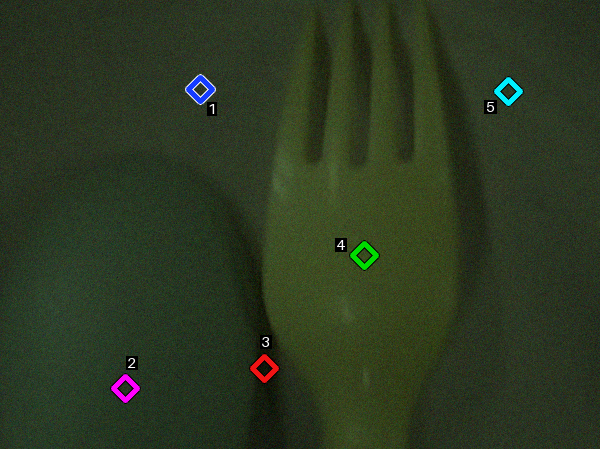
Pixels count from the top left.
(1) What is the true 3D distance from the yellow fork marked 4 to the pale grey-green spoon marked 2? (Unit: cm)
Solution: 3.8 cm
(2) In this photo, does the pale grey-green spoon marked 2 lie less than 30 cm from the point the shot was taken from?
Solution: Yep
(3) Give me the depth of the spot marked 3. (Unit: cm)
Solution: Estimated at 15.1 cm.
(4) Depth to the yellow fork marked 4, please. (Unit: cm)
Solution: Depth: 14.4 cm.
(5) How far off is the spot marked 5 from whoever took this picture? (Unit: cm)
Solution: 15.1 cm or so.
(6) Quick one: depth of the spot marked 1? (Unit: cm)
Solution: Maybe 15.4 cm.
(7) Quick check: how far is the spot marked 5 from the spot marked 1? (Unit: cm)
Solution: Close to 4.5 cm.
